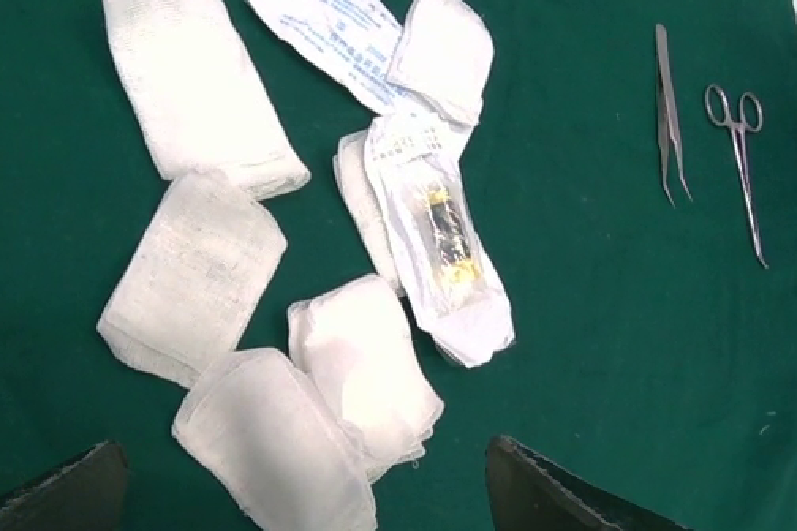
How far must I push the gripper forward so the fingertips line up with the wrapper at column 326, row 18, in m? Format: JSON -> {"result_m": 0.193}
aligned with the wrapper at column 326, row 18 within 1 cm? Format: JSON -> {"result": false}
